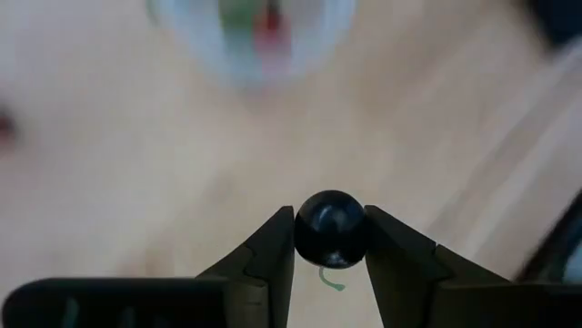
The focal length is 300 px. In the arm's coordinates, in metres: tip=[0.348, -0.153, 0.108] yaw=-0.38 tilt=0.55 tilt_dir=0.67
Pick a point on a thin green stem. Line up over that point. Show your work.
Thin green stem: pixel (337, 285)
Where the gripper would land: (321, 219)
Error right in the image ≈ 0.058 m
Error up in the image ≈ -0.056 m
Image right, in the arm's axes = (cos(yaw), sin(yaw)) = (cos(-0.38), sin(-0.38)) = (0.929, -0.371)
Image up, in the arm's axes = (-sin(yaw), cos(yaw)) = (0.371, 0.929)
Move = error right × image right + error up × image up = 0.058 × (0.929, -0.371) + (-0.056) × (0.371, 0.929) = (0.033, -0.074) m
Goal = tip + move = (0.348, -0.153) + (0.033, -0.074) = (0.381, -0.227) m
Length of the move = √(0.033² + (-0.074)²) = 0.081 m
Lined up already (within 0.02 m)? 0.081 ≥ 0.02, so no
